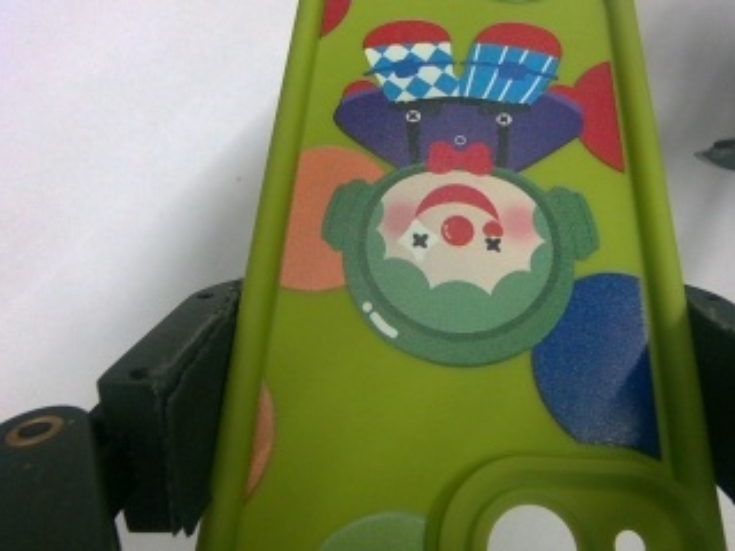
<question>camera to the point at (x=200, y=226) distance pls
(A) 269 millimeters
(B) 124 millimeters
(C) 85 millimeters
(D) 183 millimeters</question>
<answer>D</answer>
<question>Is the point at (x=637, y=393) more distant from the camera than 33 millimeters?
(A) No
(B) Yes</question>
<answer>B</answer>
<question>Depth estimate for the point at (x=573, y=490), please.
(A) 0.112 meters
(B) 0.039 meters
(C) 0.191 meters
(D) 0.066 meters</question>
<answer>D</answer>
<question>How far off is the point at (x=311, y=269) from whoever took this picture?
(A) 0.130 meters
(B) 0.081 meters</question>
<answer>B</answer>
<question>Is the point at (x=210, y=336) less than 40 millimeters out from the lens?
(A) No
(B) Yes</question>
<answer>A</answer>
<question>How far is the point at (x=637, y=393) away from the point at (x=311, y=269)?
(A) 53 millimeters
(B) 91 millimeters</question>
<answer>A</answer>
